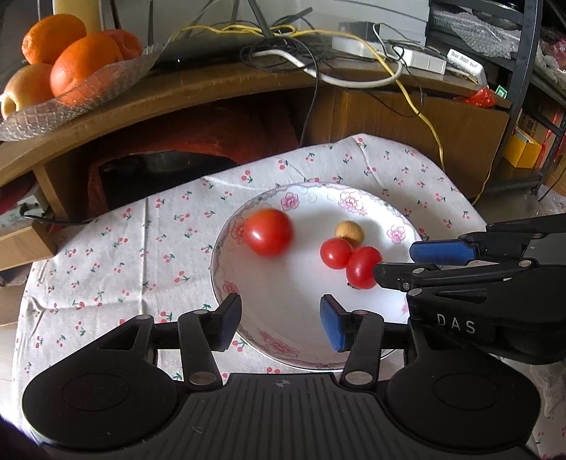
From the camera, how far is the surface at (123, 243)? 260 millimetres, roughly.
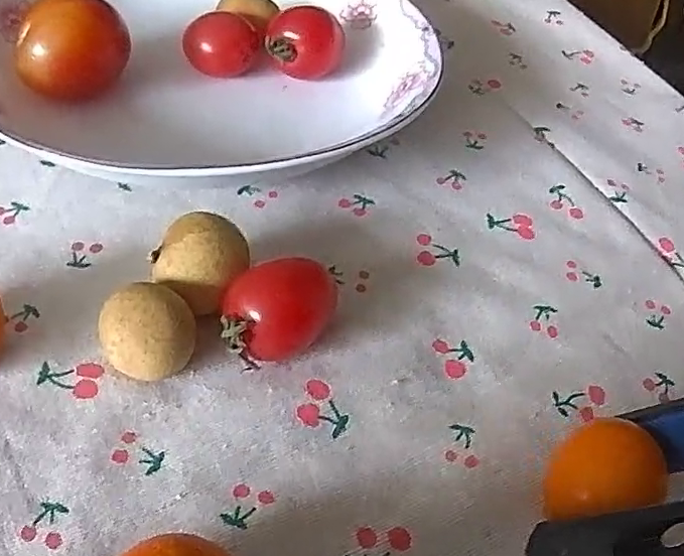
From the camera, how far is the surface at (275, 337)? 195 millimetres, roughly.
